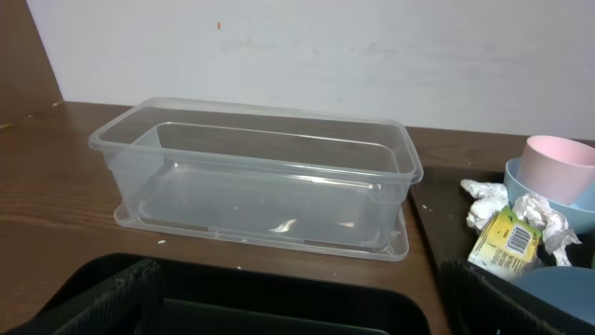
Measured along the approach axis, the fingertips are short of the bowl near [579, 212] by 195 millimetres.
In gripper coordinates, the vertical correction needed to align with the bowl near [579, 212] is 110 millimetres down.
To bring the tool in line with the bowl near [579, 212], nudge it right.
